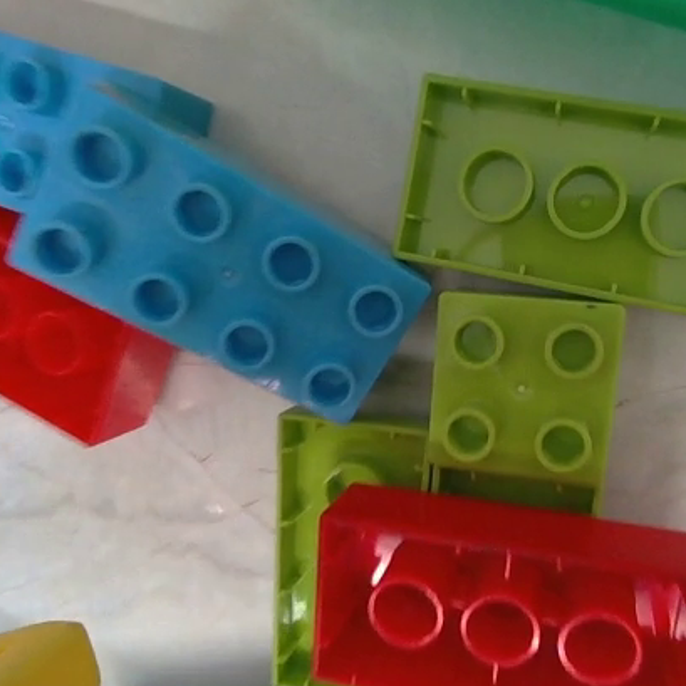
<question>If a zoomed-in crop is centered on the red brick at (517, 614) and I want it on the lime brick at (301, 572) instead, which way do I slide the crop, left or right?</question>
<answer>left</answer>
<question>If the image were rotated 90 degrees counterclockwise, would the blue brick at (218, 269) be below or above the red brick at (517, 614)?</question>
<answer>below</answer>
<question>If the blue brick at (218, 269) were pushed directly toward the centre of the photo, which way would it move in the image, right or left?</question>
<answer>right</answer>
